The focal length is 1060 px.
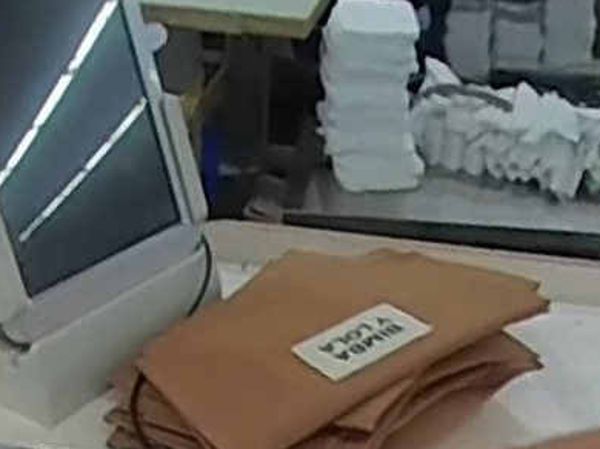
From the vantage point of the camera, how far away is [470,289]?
21.86 inches

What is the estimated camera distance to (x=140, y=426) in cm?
51.4

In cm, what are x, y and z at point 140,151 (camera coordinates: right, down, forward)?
(-9.1, -4.2, 60.5)

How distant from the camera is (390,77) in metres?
1.66

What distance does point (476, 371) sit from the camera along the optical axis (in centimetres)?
53.1

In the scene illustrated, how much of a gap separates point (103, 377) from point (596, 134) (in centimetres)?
132.0

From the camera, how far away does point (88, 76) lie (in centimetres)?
59.6

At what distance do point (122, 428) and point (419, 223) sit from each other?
3.887ft

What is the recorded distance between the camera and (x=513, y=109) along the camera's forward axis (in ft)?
5.94

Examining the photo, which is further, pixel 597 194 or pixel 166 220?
pixel 597 194

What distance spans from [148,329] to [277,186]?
6.685ft

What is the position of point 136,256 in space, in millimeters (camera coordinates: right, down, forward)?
(-93, 18, 600)

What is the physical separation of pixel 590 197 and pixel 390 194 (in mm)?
333

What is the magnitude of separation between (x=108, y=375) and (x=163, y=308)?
5.3 cm

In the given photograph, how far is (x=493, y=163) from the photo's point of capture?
5.970ft

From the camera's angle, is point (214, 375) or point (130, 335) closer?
point (214, 375)

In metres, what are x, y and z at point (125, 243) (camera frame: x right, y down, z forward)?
(-0.098, 0.011, 0.597)

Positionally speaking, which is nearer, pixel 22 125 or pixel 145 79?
pixel 22 125

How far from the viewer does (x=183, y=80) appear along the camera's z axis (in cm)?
213.2

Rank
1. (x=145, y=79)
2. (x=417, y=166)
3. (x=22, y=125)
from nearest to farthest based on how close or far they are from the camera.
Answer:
(x=22, y=125) → (x=145, y=79) → (x=417, y=166)

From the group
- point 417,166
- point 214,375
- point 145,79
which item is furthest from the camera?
point 417,166

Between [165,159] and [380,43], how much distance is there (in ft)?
3.50

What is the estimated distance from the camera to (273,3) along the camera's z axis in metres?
2.00
